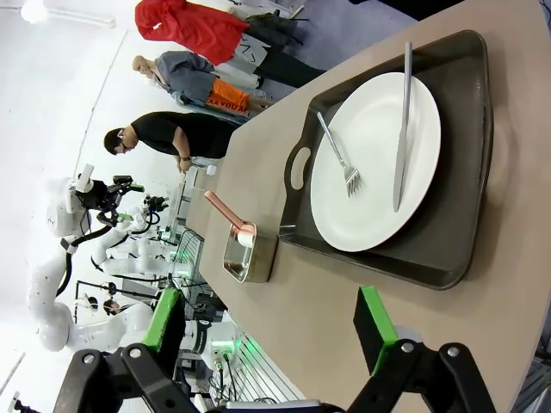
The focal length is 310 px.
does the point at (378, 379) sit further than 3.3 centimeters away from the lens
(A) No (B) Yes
B
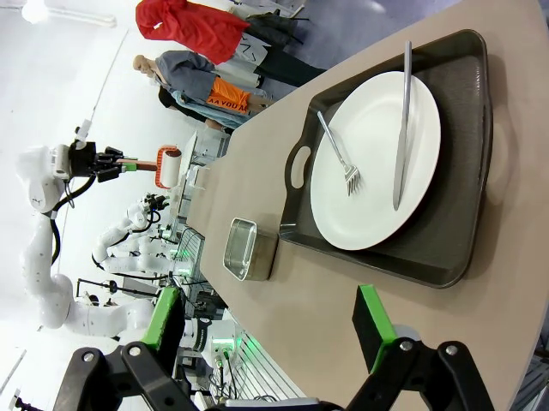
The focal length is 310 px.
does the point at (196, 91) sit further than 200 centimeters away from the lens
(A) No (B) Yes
B
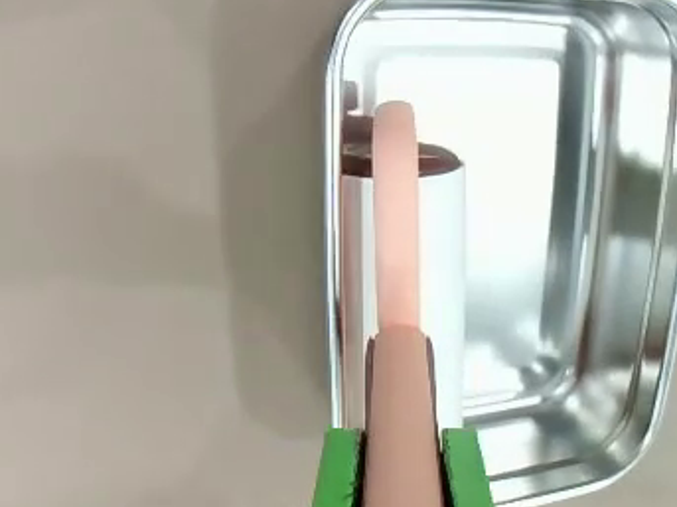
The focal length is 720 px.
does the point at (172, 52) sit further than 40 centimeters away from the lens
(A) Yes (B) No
B
